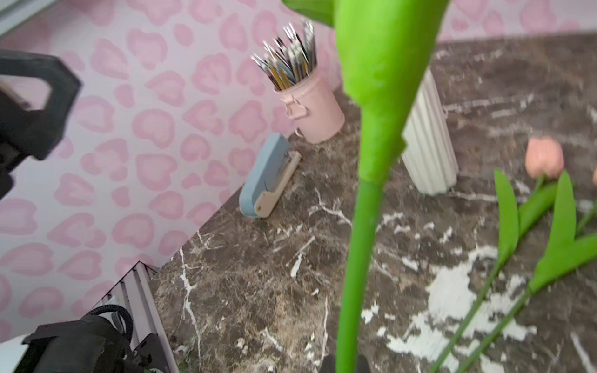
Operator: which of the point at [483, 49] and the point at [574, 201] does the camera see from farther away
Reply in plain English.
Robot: Depth comparison of the point at [483, 49] and the point at [574, 201]: the farther is the point at [483, 49].
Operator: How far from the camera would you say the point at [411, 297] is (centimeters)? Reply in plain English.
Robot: From the look of it, the point at [411, 297] is 31.0 cm from the camera.
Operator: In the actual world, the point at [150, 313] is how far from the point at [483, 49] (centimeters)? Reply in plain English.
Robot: Measured in 3D, the distance from the point at [150, 313] to the point at [483, 49] is 71.1 cm.
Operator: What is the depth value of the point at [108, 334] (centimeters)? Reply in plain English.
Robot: The point at [108, 334] is at a depth of 36.9 cm.
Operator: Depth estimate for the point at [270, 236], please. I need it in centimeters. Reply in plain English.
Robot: The camera's distance to the point at [270, 236] comes out to 50.6 cm.
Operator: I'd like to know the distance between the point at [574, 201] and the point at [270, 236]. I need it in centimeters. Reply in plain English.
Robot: The straight-line distance between the point at [574, 201] and the point at [270, 236] is 39.7 cm.
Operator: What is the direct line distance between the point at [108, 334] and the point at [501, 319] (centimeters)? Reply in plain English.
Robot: The distance from the point at [108, 334] to the point at [501, 319] is 40.2 cm.
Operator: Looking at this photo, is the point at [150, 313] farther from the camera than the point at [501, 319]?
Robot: Yep
